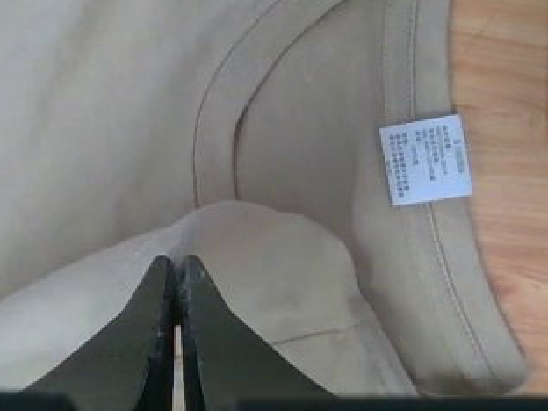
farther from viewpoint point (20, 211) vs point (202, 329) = point (20, 211)
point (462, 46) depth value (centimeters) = 26.3
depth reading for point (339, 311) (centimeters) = 28.4
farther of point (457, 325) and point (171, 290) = point (457, 325)
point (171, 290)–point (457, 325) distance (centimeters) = 19.2
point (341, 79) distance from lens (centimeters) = 27.4
